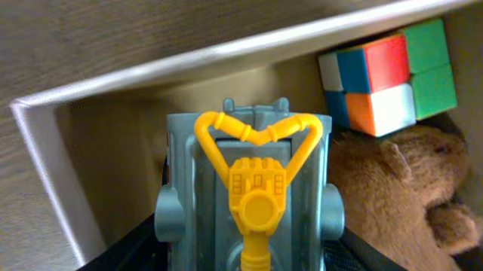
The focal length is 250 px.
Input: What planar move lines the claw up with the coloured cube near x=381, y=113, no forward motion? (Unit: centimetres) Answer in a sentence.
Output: Before approaching the coloured cube near x=381, y=113, the arm must first move 7.5 cm right and 2.6 cm up.
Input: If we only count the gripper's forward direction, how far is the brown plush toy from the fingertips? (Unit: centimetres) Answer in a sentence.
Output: Along the gripper's pointing direction, the brown plush toy lies ahead of the fingertips by 3.3 cm.
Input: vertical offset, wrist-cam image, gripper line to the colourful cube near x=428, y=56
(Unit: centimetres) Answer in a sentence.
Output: Measured in the wrist cam image, the colourful cube near x=428, y=56's vertical distance from the end effector's aim line is 5.4 cm up.
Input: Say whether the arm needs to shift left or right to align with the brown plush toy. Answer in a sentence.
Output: Measured against the claw, the brown plush toy lies right.
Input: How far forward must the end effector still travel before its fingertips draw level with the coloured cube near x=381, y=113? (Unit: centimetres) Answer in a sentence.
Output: Along where the gripper points, the separation between its tips and the coloured cube near x=381, y=113 is 5.1 cm.
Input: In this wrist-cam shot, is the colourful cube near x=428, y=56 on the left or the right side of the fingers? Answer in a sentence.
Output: From the hand's current position, the colourful cube near x=428, y=56 is to the right.
